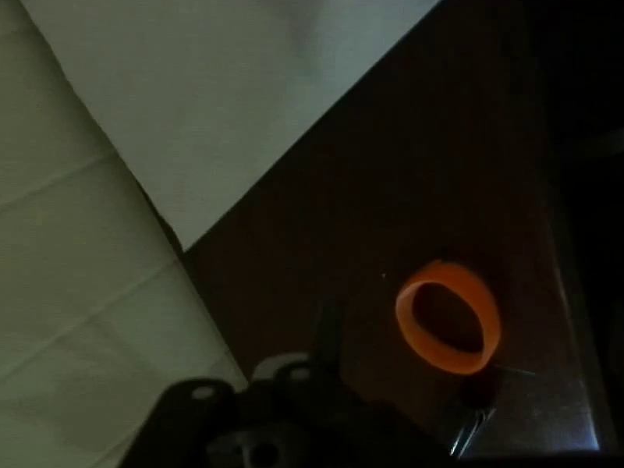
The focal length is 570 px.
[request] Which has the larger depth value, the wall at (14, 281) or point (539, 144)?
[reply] wall at (14, 281)
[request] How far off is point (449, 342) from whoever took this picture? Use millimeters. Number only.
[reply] 295
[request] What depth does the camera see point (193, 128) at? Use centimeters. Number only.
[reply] 35.8
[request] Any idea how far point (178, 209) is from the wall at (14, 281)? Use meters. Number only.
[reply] 0.111
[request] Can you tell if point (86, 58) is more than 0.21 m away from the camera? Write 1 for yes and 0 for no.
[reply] 1
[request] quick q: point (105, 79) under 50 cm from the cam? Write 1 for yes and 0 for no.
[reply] 1
